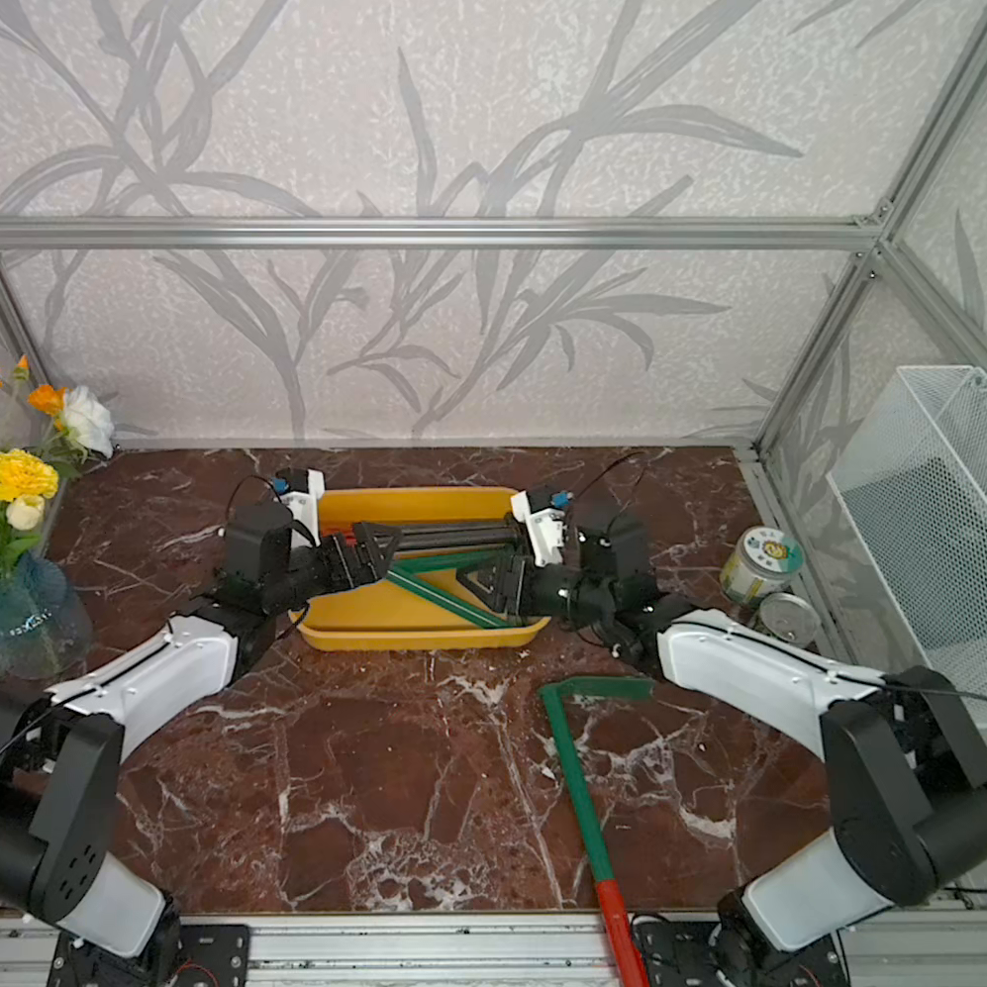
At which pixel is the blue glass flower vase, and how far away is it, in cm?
(25, 616), 88.1 cm
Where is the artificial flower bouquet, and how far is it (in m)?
(21, 472), 0.772 m
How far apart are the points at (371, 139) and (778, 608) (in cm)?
79.7
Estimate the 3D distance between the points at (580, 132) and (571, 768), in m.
0.769
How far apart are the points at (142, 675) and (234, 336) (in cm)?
69.2
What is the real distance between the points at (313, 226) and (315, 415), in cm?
34.9
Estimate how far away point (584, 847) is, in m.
0.817
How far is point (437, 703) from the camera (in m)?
0.943
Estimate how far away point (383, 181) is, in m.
0.932
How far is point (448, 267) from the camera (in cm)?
102.9
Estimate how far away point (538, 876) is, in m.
0.807
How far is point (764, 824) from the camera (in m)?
0.845
